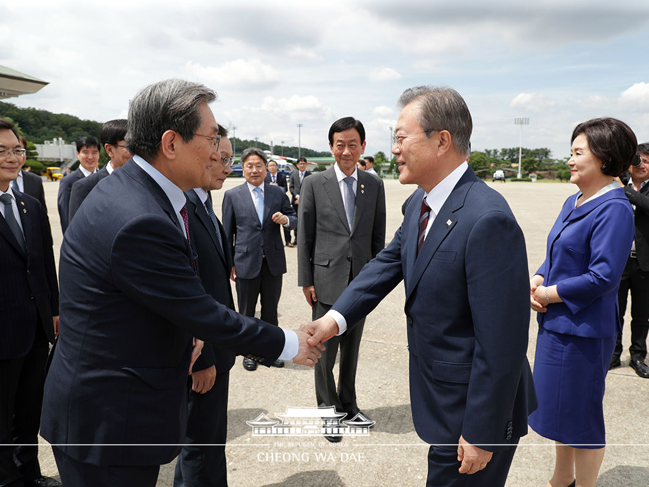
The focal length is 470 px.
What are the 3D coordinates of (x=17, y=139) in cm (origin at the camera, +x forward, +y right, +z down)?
(345, -227, -77)

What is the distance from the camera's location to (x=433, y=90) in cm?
207

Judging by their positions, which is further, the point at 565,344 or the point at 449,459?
the point at 565,344

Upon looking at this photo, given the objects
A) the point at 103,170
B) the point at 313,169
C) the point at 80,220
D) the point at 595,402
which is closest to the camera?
the point at 80,220

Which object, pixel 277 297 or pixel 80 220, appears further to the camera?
pixel 277 297

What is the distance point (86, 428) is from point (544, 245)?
11980 mm

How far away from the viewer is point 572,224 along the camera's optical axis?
113 inches

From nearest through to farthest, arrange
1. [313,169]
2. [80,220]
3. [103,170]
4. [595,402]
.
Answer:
[80,220]
[595,402]
[103,170]
[313,169]

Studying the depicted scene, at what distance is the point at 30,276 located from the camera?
305 cm

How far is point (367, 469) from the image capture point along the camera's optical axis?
10.6 ft

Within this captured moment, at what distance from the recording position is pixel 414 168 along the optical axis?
2.08 m

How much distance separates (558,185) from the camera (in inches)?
2067

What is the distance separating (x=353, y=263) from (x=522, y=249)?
236 centimetres

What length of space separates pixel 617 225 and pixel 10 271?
12.0 ft

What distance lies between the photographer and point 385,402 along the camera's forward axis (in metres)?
4.23

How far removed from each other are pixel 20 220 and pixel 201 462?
2015mm

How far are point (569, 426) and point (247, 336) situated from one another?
2.04 m

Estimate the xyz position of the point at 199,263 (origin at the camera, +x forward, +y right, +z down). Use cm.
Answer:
(257, -68, 11)

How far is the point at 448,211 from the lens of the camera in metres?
1.96

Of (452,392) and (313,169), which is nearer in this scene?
(452,392)

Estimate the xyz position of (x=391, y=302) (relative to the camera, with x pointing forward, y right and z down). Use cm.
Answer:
(737, 103, 91)

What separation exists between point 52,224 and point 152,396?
14798 millimetres

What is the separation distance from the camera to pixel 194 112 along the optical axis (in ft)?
6.06
